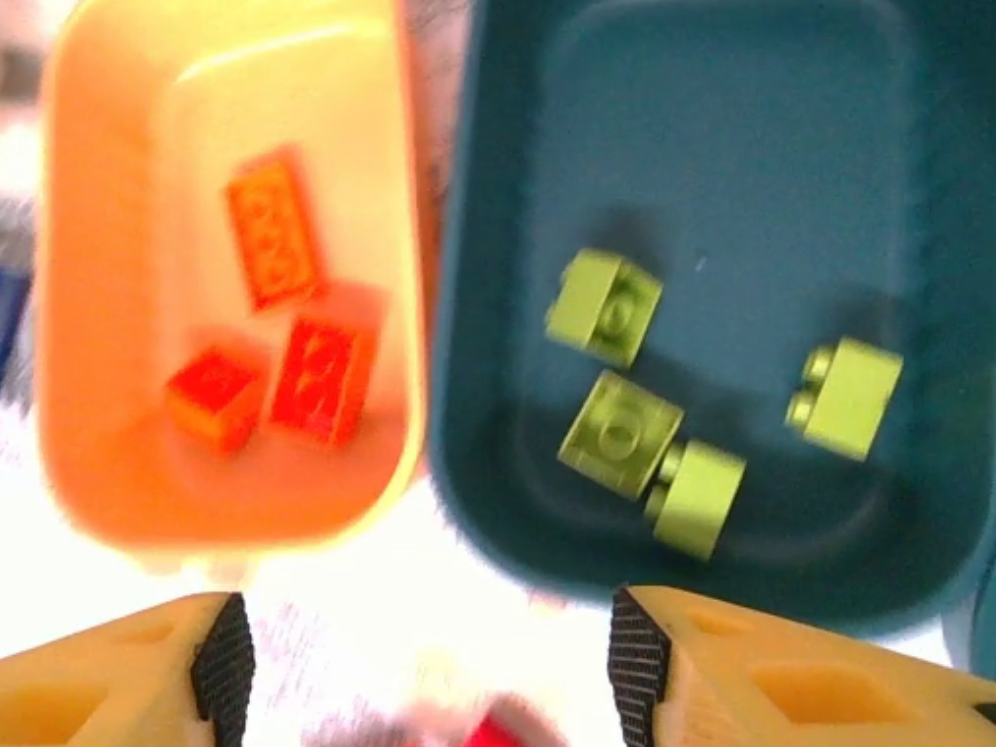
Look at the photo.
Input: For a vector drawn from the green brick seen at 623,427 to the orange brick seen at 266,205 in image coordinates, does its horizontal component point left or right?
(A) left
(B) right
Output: A
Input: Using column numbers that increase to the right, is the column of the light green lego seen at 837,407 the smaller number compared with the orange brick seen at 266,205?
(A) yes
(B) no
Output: B
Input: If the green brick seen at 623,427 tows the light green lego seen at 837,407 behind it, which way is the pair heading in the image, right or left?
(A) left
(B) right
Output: A
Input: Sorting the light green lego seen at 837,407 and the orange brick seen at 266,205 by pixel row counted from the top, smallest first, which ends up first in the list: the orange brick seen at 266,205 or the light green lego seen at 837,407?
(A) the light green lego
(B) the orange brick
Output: B
